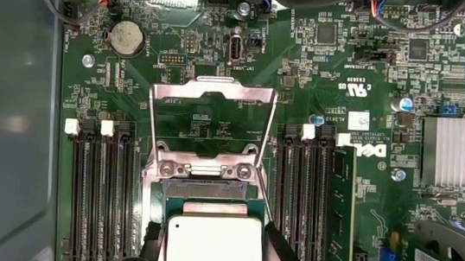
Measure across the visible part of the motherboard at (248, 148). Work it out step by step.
Actual size ≈ 24.2 cm
Edges: (60, 136), (462, 163)
Size in pixels = √((462 − 60)² + (163 − 136)²) = 403 px
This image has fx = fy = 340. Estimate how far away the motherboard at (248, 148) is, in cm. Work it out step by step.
Depth = focal length × actual size ÷ size in pixels = 340 × 24.2 ÷ 403 = 20.4 cm
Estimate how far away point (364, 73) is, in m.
0.211
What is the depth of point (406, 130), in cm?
21.1
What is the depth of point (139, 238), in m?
0.208
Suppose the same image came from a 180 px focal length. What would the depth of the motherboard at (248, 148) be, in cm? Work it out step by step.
Depth = focal length × actual size ÷ size in pixels = 180 × 24.2 ÷ 403 = 10.8 cm
